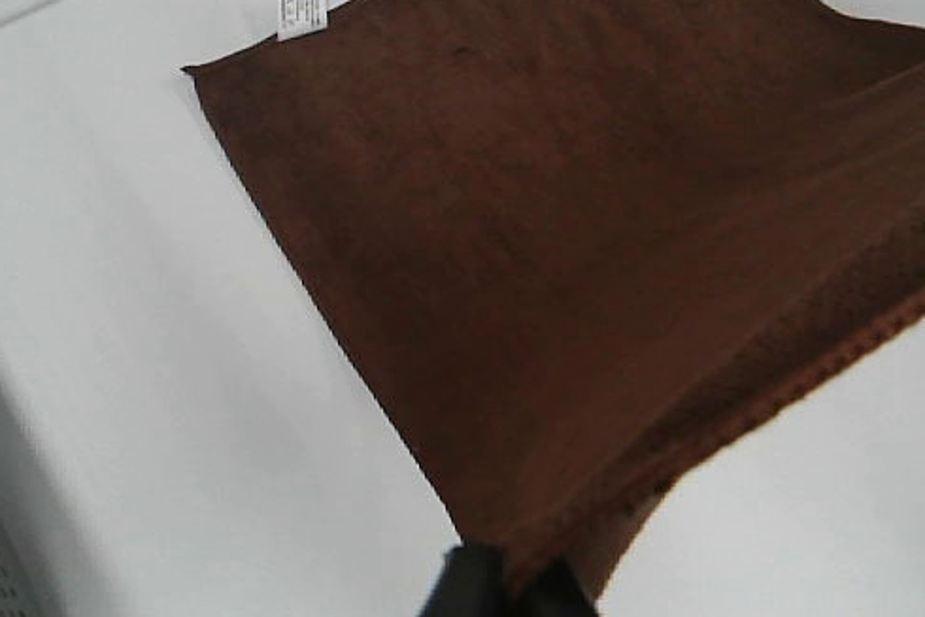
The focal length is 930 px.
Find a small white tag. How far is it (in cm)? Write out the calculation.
Position in the image: (297, 8)
Endpoints: (278, 10), (327, 10)
Span in pixels = 327 - 278 = 49 px
True span: about 2.7 cm
Distance from the camera = focal length * true span / span in pixels = 930 * 2.7 / 49 = 51.2 cm
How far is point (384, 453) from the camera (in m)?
0.461
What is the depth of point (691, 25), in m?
0.514
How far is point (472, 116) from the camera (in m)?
0.497
